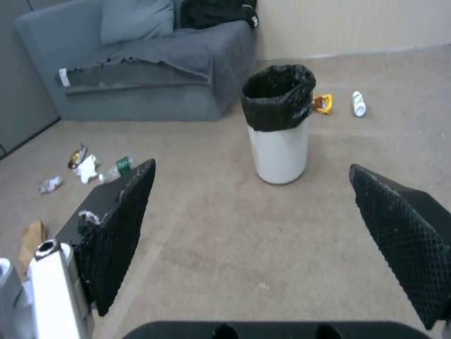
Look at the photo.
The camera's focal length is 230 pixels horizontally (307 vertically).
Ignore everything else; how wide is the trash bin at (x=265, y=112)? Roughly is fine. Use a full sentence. The trash bin at (x=265, y=112) measures 201 mm across.
